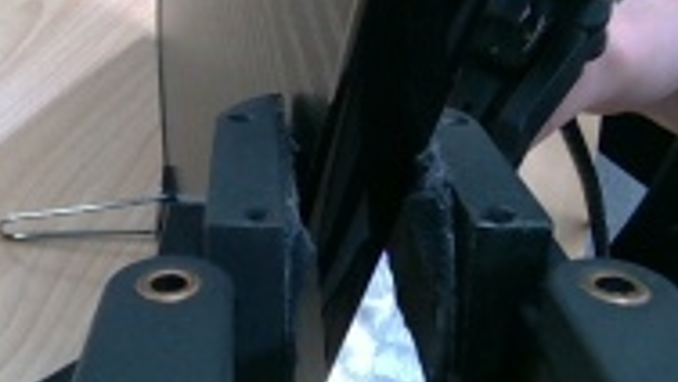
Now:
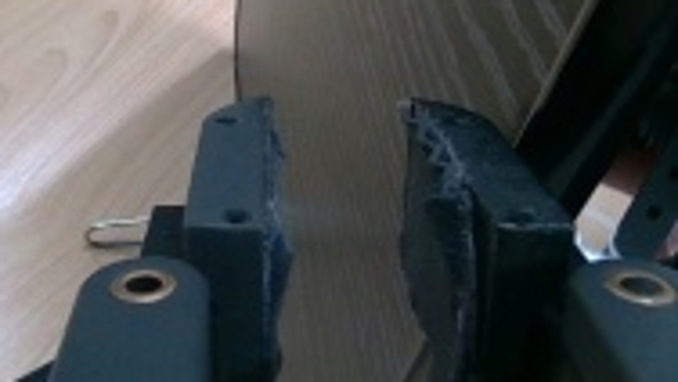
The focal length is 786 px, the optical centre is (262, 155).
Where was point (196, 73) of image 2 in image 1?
[119, 62]
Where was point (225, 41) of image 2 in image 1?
[149, 29]
